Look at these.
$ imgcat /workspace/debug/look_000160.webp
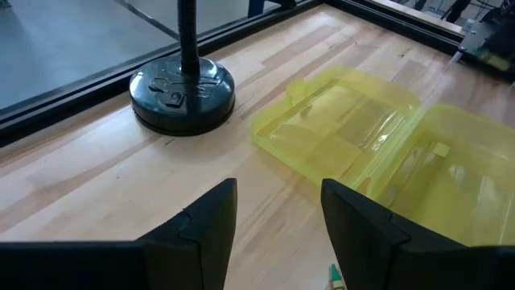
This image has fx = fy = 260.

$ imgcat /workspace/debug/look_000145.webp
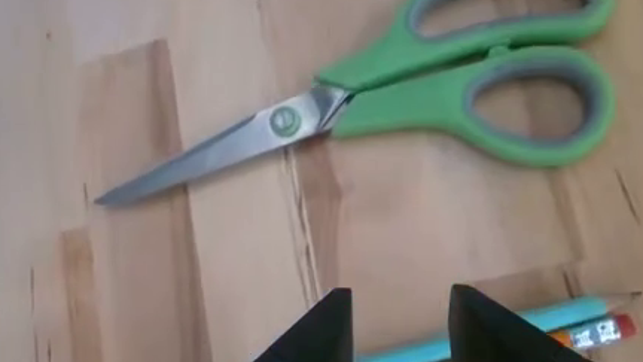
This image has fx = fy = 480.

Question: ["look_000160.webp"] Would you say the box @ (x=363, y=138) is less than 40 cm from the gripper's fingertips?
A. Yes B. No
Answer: A. Yes

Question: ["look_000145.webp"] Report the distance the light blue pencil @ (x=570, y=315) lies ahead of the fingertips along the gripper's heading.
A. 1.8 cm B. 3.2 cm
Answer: B. 3.2 cm

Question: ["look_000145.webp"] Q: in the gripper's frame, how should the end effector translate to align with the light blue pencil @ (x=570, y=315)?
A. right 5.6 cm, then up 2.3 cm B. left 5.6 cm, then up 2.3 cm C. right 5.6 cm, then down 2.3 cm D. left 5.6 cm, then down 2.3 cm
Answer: C. right 5.6 cm, then down 2.3 cm

